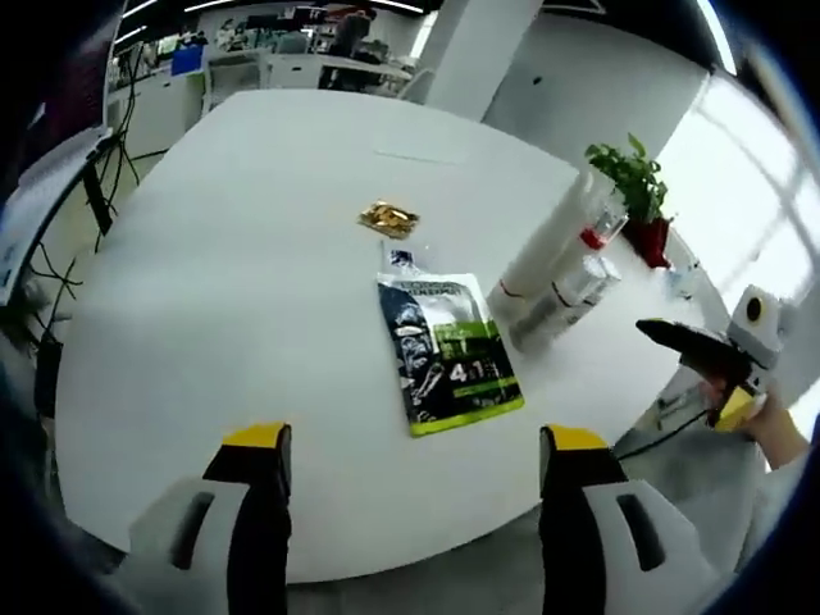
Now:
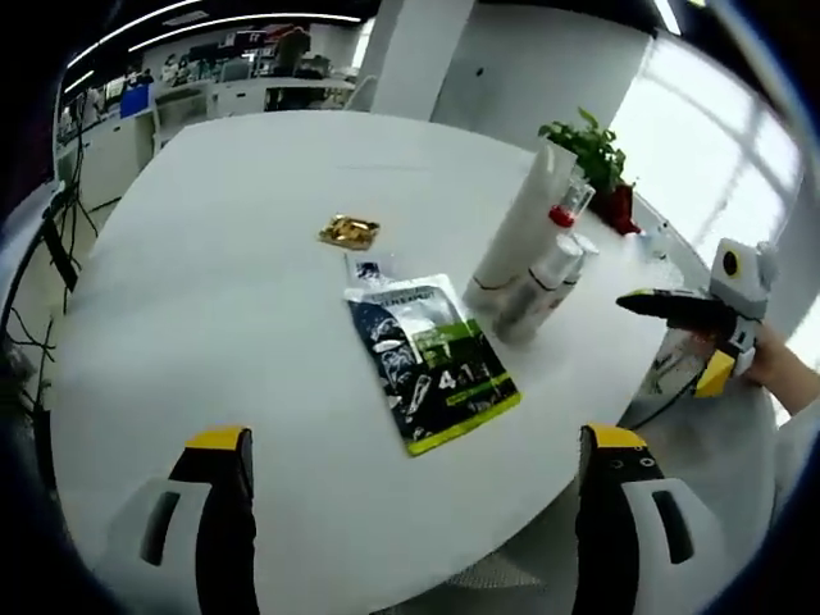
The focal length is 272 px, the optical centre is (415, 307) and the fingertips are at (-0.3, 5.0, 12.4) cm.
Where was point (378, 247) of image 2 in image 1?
[415, 238]
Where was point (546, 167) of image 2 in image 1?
[584, 188]
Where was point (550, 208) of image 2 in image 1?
[582, 228]
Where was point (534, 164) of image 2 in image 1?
[574, 183]
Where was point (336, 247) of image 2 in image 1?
[374, 232]
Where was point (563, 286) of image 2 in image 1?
[582, 305]
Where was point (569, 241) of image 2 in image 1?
[595, 263]
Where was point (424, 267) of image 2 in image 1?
[455, 264]
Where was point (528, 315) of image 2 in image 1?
[545, 327]
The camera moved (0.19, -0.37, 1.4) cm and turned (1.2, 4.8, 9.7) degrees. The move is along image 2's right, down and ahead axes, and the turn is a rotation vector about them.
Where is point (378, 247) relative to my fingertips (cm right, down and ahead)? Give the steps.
Same point in image 1: (415, 238)
Lens distortion: small
Corrected for the turn = (415, 238) rotated by (-1.2, -4.8, -9.7) degrees = (381, 247)
Parallax in x = 381 - 378 = 3 px, too small to triangulate
Depth ≈ 31.6 cm
Right of the camera ≈ -4.4 cm
Down from the camera ≈ -7.2 cm
Offset = (right, down, depth) - fingertips = (-4.4, -7.2, 31.6) - (-0.3, 5.0, 12.4) = (-4.1, -12.2, 19.2) cm
Between the fingers? no
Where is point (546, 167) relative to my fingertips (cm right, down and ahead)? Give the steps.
Same point in image 1: (584, 188)
Lens distortion: too large to triangulate
Depth ≈ 17.1 cm
Right of the camera ≈ 10.1 cm
Down from the camera ≈ -10.8 cm
Offset = (right, down, depth) - fingertips = (10.1, -10.8, 17.1) - (-0.3, 5.0, 12.4) = (10.4, -15.8, 4.7) cm
Between the fingers? no
